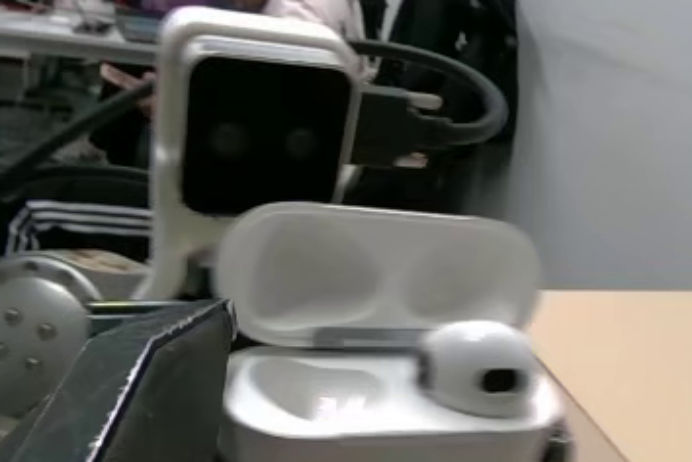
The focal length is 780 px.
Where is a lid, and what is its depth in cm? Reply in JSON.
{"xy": [313, 273], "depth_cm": 15.9}
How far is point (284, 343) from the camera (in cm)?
15.4
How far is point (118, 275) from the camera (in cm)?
24.7
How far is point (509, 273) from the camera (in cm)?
17.1
